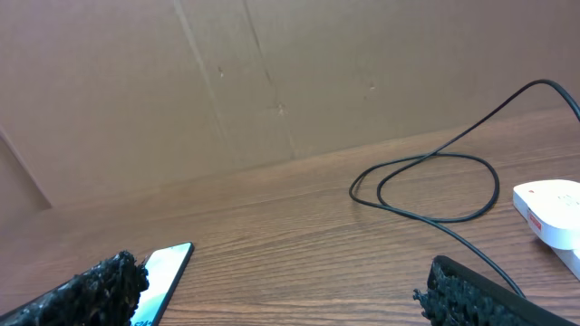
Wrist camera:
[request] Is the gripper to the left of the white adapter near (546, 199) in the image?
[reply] yep
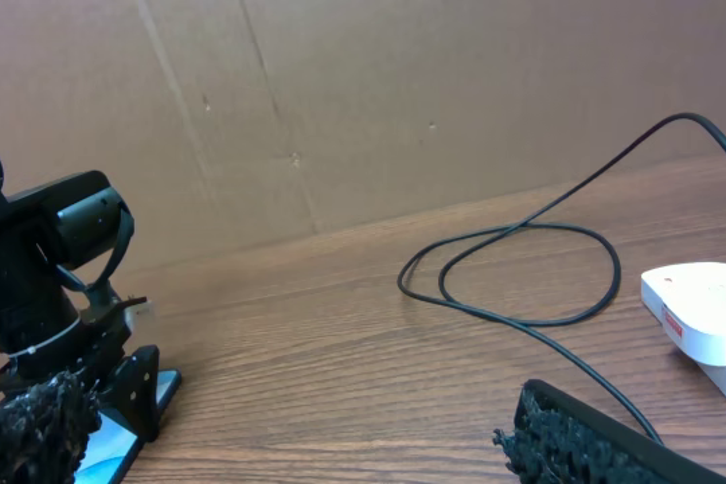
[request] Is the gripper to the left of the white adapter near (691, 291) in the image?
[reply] yep
